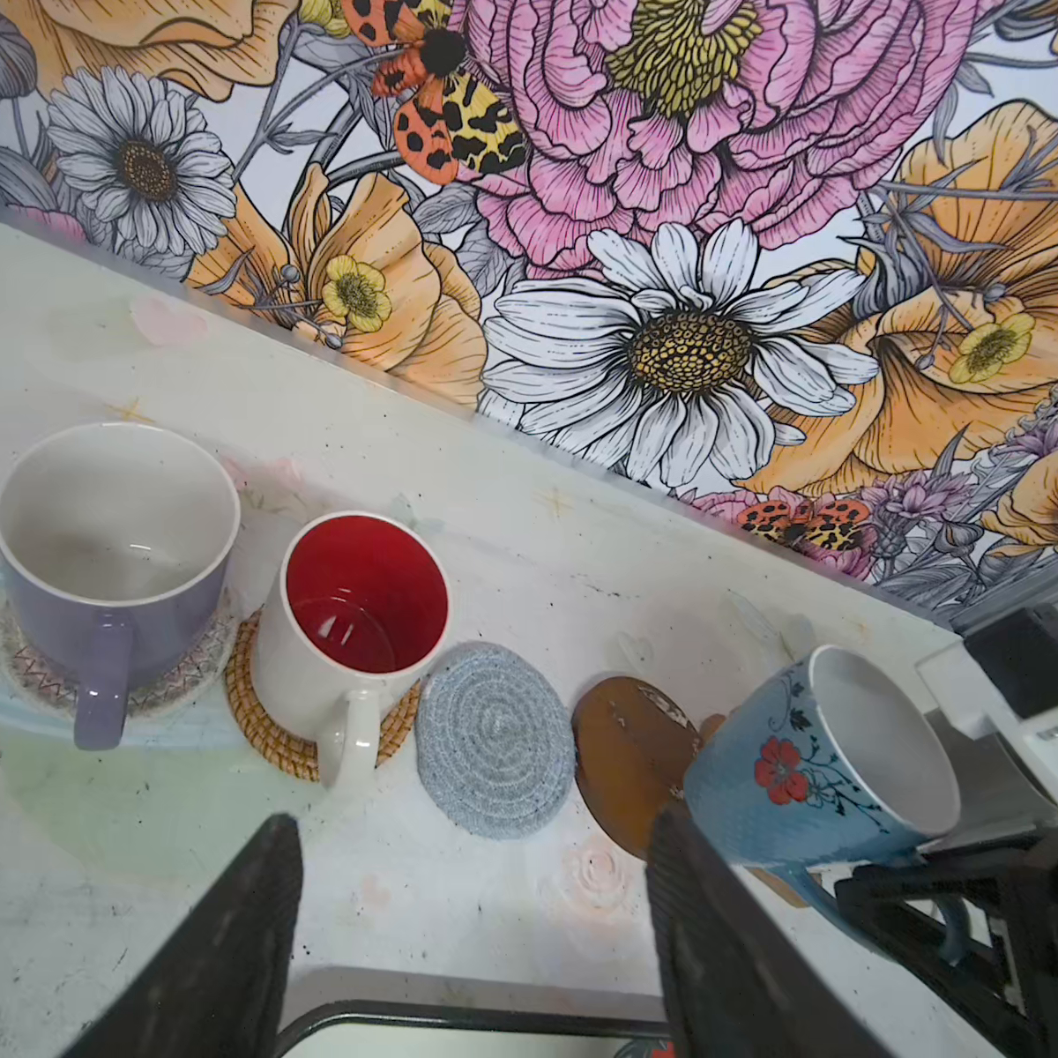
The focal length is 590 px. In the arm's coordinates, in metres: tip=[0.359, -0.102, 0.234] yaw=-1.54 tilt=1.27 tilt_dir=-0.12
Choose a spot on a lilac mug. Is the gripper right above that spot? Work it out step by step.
Lilac mug: at (115, 504)
Going straight down, the gripper lands at: (228, 1020)
Gap right in the image: about -0.110 m
Gap up in the image: about 0.176 m
Image right, in the arm's axes = (cos(yaw), sin(yaw)) = (cos(-1.54), sin(-1.54)) = (0.031, -1.000)
Image up, in the arm's axes = (-sin(yaw), cos(yaw)) = (1.000, 0.031)
Move = gap right * image right + gap up * image up = -0.110 * (0.031, -1.000) + 0.176 * (1.000, 0.031) = (0.173, 0.115) m
Goal = tip + move = (0.359, -0.102) + (0.173, 0.115) = (0.532, 0.013) m
Distance to move = sqrt(0.173^2 + 0.115^2) = 0.208 m
Lined up (within 0.02 m)? 0.208 >= 0.02, so no
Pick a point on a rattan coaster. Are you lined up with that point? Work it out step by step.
Rattan coaster: at (279, 747)
Going straight down, the gripper lands at: (228, 1020)
Gap right in the image: about -0.004 m
Gap up in the image: about 0.100 m
Image right, in the arm's axes = (cos(yaw), sin(yaw)) = (cos(-1.54), sin(-1.54)) = (0.031, -1.000)
Image up, in the arm's axes = (-sin(yaw), cos(yaw)) = (1.000, 0.031)
Move = gap right * image right + gap up * image up = -0.004 * (0.031, -1.000) + 0.100 * (1.000, 0.031) = (0.100, 0.007) m
Goal = tip + move = (0.359, -0.102) + (0.100, 0.007) = (0.459, -0.095) m
Distance to move = sqrt(0.100^2 + 0.007^2) = 0.100 m
Lined up (within 0.02 m)? 0.100 >= 0.02, so no
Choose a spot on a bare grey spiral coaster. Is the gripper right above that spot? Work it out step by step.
Bare grey spiral coaster: at (496, 747)
Going straight down, the gripper lands at: (228, 1020)
Gap right in the image: about 0.119 m
Gap up in the image: about 0.121 m
Image right, in the arm's axes = (cos(yaw), sin(yaw)) = (cos(-1.54), sin(-1.54)) = (0.031, -1.000)
Image up, in the arm's axes = (-sin(yaw), cos(yaw)) = (1.000, 0.031)
Move = gap right * image right + gap up * image up = 0.119 * (0.031, -1.000) + 0.121 * (1.000, 0.031) = (0.125, -0.115) m
Goal = tip + move = (0.359, -0.102) + (0.125, -0.115) = (0.484, -0.217) m
Distance to move = sqrt(0.125^2 + (-0.115)^2) = 0.170 m
Lined up (within 0.02 m)? 0.170 >= 0.02, so no
